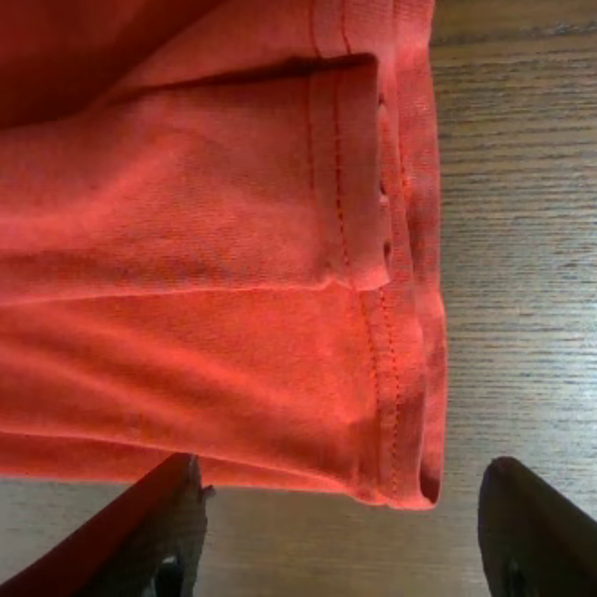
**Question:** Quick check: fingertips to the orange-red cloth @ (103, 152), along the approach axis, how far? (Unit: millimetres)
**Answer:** 55 millimetres

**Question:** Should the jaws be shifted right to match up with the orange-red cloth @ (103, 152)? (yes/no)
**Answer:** no

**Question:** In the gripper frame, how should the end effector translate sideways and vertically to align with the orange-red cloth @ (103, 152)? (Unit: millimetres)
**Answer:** 52 millimetres to the left / 42 millimetres up

